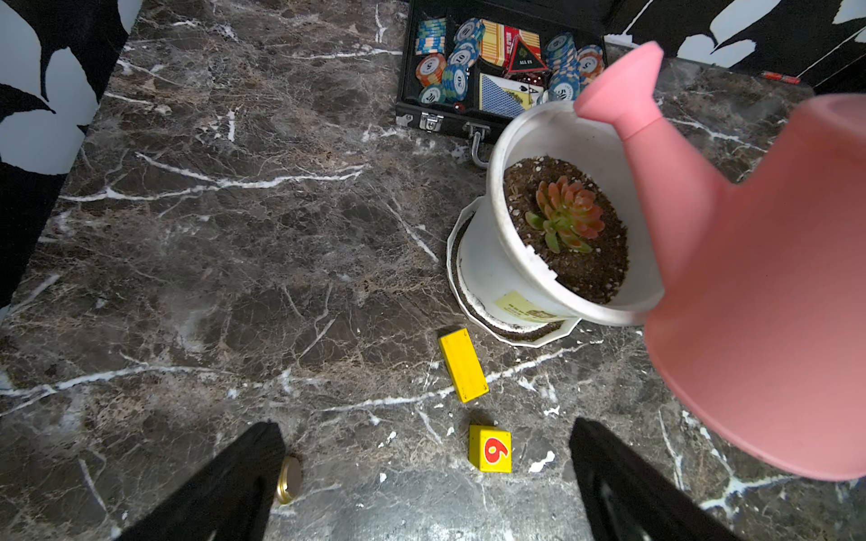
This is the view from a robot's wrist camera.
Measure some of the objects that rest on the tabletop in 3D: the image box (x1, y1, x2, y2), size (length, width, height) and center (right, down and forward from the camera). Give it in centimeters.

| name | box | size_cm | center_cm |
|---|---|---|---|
| yellow rectangular block | [469, 425, 512, 473] | [3.1, 2.9, 3.0] | [4.8, 14.6, 27.5] |

